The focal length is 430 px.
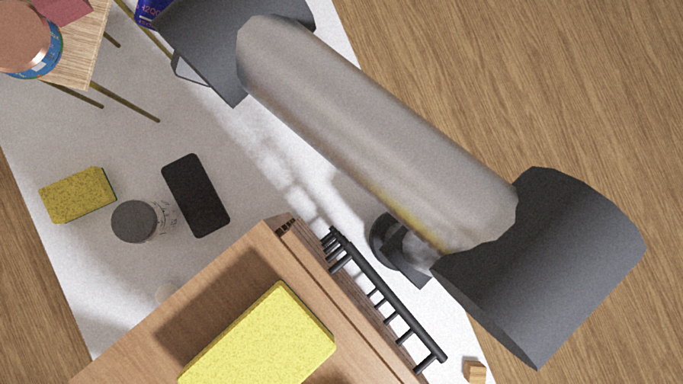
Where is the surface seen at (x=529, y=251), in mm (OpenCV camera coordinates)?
(108, 34, 246)

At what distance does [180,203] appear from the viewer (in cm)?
79.7

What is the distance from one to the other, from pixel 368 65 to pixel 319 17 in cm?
93.8

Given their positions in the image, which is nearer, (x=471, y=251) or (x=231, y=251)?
(x=471, y=251)

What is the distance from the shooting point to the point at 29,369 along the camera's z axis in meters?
1.61

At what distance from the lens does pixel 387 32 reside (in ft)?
5.75

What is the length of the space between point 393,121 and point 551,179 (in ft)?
0.34

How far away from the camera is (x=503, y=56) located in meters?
1.79

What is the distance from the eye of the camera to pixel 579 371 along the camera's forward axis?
176.8 cm

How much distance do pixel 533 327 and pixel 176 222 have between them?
0.69 meters

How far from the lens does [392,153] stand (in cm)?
27.8

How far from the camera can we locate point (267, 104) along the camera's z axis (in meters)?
0.32

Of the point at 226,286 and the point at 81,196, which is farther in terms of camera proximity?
the point at 81,196

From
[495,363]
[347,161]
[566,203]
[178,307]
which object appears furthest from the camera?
[495,363]

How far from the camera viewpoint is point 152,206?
27.89 inches

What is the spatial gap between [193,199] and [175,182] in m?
0.04

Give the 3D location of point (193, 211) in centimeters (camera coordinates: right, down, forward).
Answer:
(-27.6, 3.6, 79.8)
